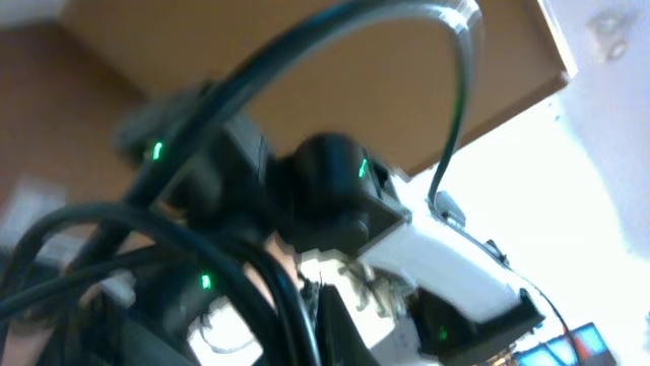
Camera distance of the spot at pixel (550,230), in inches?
103.1 in
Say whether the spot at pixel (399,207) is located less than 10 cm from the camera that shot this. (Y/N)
N
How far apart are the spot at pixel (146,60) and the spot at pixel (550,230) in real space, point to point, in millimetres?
2966 mm
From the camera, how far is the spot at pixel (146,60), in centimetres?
79.1 cm
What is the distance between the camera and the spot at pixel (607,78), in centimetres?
227.2 cm
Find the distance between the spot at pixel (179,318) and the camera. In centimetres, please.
20.0 cm
